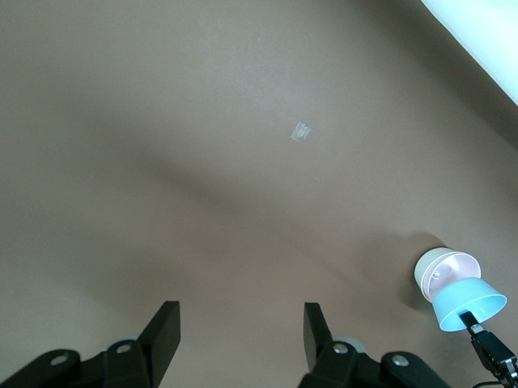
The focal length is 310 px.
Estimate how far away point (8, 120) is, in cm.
48.3
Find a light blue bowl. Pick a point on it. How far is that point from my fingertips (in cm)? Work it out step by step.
Where the fingertips would meet: pixel (241, 315), depth ≈ 16.4 cm
Light blue bowl: pixel (470, 294), depth ≈ 52.1 cm
Forward = object depth - fingertip depth = 52.1 - 16.4 = 35.7 cm
Right of the fingertips ≈ 36.1 cm
Down from the fingertips ≈ 10.1 cm
Total distance = √(forward² + right² + down²) = √(35.7² + 36.1² + 10.1²) = 51.8 cm
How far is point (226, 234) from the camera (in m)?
0.575
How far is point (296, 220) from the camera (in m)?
0.584
